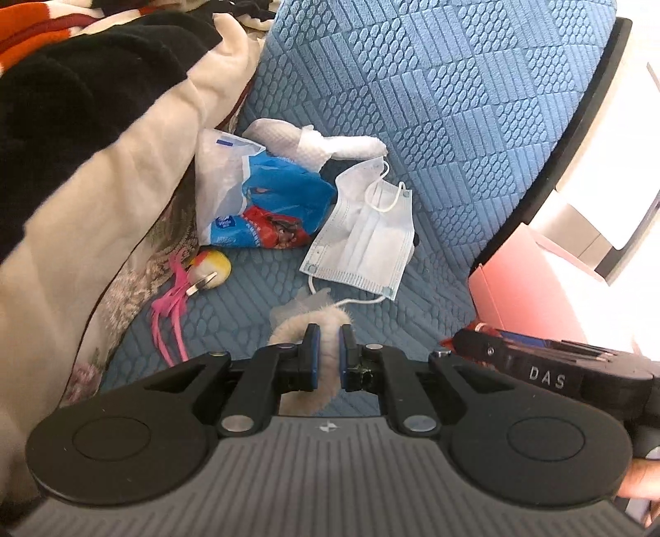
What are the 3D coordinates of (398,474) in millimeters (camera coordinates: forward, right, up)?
(45, 12, -38)

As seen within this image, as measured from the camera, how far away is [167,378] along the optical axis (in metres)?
0.07

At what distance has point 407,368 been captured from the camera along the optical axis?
3.41 inches

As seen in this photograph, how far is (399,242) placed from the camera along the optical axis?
294 millimetres

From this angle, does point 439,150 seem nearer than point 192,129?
No

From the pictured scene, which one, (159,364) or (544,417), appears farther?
(159,364)

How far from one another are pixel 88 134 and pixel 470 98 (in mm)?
339

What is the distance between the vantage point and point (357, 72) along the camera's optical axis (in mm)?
269

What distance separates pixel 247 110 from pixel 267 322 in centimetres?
21.0

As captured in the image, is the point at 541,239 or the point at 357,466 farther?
the point at 541,239

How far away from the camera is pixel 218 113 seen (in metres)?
0.23

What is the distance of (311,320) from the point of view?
5.23 inches

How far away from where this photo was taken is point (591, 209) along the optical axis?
0.35 metres

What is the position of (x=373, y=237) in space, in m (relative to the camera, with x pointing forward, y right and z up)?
(0.293, 0.040, 0.022)

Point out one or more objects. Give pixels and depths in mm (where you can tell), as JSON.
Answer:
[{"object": "blue chair", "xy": [413, 83], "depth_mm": 273}, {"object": "beige fluffy ring", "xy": [289, 326]}, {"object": "pink box", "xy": [532, 289], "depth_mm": 299}, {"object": "white rolled cloth", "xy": [318, 141], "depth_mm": 250}, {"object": "white face mask", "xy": [367, 236], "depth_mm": 294}]

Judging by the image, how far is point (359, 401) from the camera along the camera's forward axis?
22.8 cm

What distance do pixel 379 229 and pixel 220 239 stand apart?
15.1 cm

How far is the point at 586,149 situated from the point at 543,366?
35.8 cm
